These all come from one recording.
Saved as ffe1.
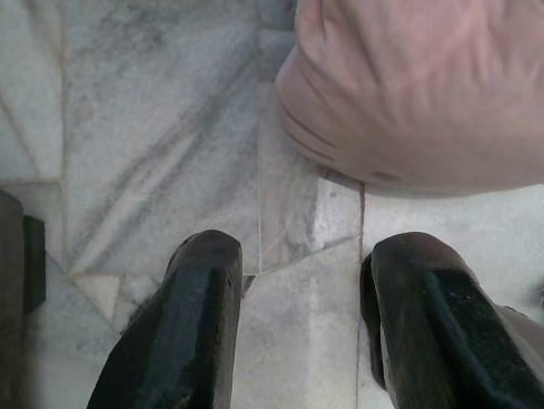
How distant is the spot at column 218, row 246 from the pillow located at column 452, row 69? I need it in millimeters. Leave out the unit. 301
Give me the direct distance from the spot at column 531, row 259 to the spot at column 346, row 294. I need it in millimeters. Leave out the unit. 264
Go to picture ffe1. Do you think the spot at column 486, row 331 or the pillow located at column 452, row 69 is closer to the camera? spot at column 486, row 331
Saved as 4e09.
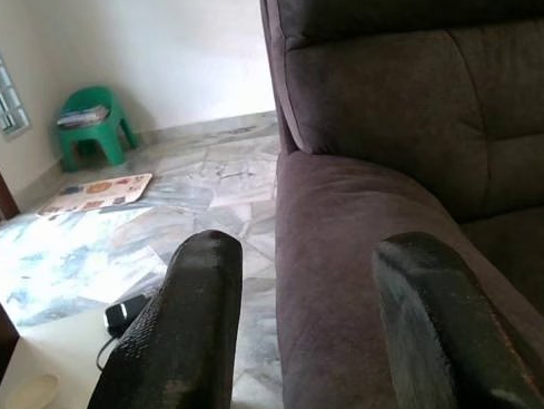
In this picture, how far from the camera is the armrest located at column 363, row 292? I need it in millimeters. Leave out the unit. 412
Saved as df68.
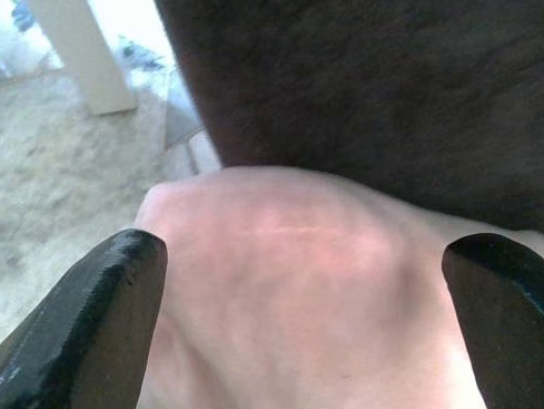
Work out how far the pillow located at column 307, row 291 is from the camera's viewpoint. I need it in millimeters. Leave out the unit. 112
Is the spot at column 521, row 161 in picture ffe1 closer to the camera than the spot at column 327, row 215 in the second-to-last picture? yep
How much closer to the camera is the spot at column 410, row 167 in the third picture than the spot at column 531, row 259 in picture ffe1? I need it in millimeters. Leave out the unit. 451
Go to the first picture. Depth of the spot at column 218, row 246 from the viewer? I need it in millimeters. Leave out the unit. 90
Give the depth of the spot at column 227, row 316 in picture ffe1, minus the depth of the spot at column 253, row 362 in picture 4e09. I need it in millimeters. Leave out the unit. -1063
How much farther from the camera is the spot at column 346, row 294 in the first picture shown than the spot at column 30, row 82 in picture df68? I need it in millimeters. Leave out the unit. 85
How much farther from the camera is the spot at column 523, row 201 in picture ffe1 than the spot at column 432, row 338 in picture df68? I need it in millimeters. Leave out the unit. 504
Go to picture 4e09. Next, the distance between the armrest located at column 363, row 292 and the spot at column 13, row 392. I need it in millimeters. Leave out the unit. 517
